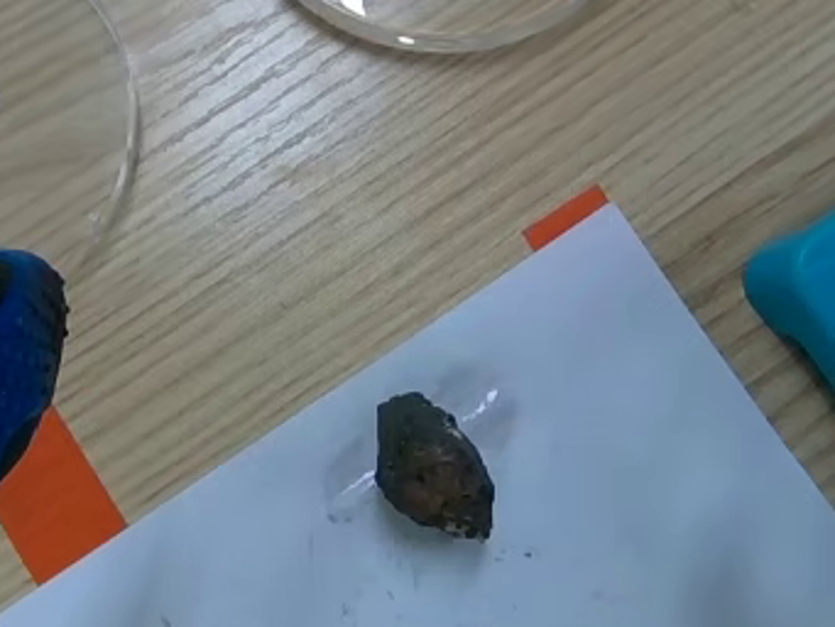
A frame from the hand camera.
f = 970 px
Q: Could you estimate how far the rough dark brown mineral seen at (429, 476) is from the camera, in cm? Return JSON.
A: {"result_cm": 17.5}
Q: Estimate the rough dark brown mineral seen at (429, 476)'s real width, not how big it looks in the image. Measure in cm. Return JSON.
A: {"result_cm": 2.0}
